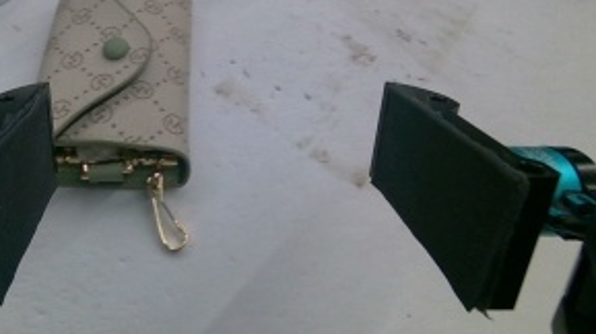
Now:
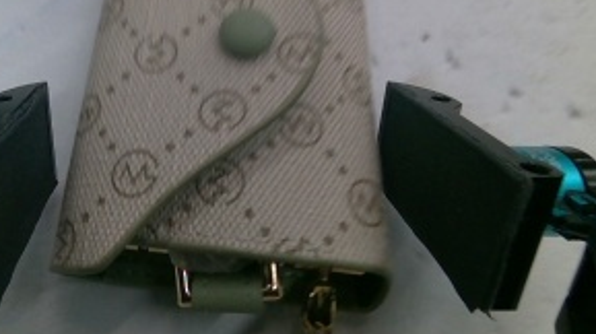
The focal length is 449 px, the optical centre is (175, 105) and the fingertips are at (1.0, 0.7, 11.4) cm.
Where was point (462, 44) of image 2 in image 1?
[252, 65]
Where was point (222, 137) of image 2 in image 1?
[100, 92]
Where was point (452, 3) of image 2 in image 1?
[249, 44]
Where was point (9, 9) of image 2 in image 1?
out of view
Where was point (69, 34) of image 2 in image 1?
[26, 64]
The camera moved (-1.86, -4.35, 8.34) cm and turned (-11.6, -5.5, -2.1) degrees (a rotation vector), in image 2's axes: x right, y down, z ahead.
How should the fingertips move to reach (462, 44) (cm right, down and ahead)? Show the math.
Same point in image 1: (252, 65)
Lens distortion: small
With the camera's turn undone = (252, 65) rotated by (11.6, 5.5, 2.1) degrees = (305, -28)
Disparity in x = 305 - 462 = -157 px
Pixels from centre = 305 - 175 = 130 px
Depth = (focal length · move right - pixels from centre · move ahead) / disparity = (449 · (-1.86) - 130 · 8.34) / (-157) = (-835.14 - 1084.2) / (-157) = -1919.34 / (-157) = 12.2 cm
Right of the camera = (x - centre x) · depth / focal length = (462 - 175) · 12.2 / 449 = 7.8 cm
Down from the camera = (y - centre y) · depth / focal length = (44 - 105) · 12.2 / 449 = -1.7 cm
From the fingertips = (right, down, depth) - fingertips = (7.8, -1.7, 12.2) - (1.0, 0.7, 11.4) = (6.8, -2.4, 0.8) cm
Between the fingers? no
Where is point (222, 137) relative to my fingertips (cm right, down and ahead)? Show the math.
Same point in image 1: (100, 92)
Lens distortion: small
With the camera's turn undone = (100, 92) rotated by (11.6, 5.5, 2.1) degrees = (145, -2)
Disparity in y = -2 - 137 = -139 px
Pixels from centre = -2 - 105 = -107 px
Depth = (focal length · move down - pixels from centre · move ahead) / disparity = (449 · (-4.35) - (-107) · 8.34) / (-139) = (-1953.15 - (-892.38)) / (-139) = -1060.77 / (-139) = 7.6 cm
Right of the camera = (x - centre x) · depth / focal length = (222 - 175) · 7.6 / 449 = 0.8 cm
Down from the camera = (y - centre y) · depth / focal length = (137 - 105) · 7.6 / 449 = 0.5 cm
From the fingertips = (right, down, depth) - fingertips = (0.8, 0.5, 7.6) - (1.0, 0.7, 11.4) = (-0.2, -0.2, -3.8) cm
Between the fingers? maybe
